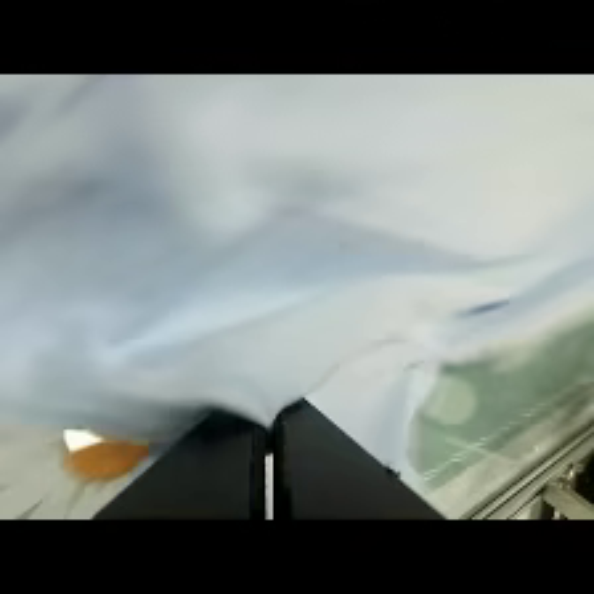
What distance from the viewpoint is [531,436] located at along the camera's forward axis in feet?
1.66

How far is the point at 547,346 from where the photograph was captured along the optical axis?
1.495ft

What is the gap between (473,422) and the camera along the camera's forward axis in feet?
1.38

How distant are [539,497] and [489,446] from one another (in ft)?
0.54

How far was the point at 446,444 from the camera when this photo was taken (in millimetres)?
405

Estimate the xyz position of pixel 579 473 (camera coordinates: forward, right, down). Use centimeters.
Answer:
(63.0, 29.9, 16.5)

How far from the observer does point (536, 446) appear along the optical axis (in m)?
0.52

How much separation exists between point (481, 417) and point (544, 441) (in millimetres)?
141

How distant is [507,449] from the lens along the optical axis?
0.48 m

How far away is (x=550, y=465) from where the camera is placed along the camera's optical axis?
56.3cm

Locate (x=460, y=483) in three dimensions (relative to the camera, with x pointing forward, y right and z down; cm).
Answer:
(44.4, 12.8, 12.4)

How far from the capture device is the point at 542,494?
1.901 ft

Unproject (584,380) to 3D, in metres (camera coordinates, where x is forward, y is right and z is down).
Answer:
(0.545, 0.264, 0.063)

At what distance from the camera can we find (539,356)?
0.45 meters
